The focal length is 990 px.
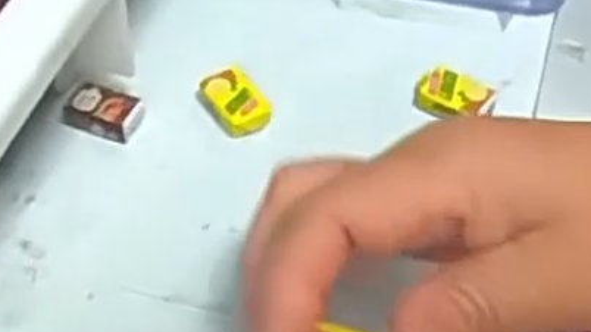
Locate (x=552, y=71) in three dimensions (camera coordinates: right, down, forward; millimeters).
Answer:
(98, -36, 380)

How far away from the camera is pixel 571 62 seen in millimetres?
380

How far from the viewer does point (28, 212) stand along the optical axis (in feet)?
1.081

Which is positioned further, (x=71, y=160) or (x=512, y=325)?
(x=71, y=160)

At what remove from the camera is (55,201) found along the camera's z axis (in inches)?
13.09

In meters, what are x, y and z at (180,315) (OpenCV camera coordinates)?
(-0.036, 0.047, 0.308)

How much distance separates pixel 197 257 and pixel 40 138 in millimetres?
74

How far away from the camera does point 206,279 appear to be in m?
0.316

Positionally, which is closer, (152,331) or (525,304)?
(525,304)

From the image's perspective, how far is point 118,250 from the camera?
32.3cm

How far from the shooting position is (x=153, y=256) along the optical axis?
0.323 meters

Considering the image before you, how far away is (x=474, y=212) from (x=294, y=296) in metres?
0.048

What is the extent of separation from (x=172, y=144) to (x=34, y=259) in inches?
2.52

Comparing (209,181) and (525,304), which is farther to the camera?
(209,181)

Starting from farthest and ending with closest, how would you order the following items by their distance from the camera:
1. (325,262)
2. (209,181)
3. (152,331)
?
(209,181)
(152,331)
(325,262)

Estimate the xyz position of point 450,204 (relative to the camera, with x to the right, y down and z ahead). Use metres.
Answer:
(0.037, 0.009, 0.238)

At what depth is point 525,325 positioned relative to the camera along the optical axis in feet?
0.804

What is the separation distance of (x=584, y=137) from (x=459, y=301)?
61 mm

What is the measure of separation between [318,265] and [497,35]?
0.625 ft

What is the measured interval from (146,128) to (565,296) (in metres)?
0.167

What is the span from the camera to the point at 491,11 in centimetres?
39.6

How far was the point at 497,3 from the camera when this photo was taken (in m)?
0.396

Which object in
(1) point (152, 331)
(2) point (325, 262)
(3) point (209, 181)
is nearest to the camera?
(2) point (325, 262)
